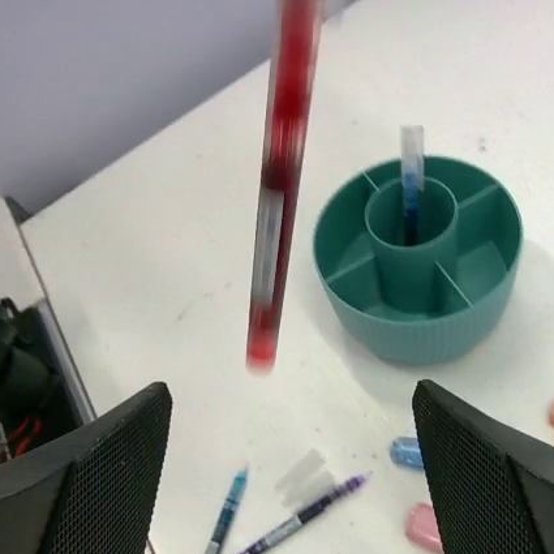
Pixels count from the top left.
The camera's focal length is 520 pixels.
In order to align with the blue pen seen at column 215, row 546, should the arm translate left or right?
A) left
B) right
A) left
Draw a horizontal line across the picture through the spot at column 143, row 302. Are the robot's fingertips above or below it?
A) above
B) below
B) below
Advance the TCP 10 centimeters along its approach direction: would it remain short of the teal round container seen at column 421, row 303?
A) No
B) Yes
B) Yes
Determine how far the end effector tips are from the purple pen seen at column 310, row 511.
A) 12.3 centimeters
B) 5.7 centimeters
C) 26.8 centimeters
C) 26.8 centimeters
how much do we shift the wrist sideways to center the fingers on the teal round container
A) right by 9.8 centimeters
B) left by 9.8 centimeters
A) right by 9.8 centimeters
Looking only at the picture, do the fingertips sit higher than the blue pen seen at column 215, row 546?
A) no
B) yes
B) yes
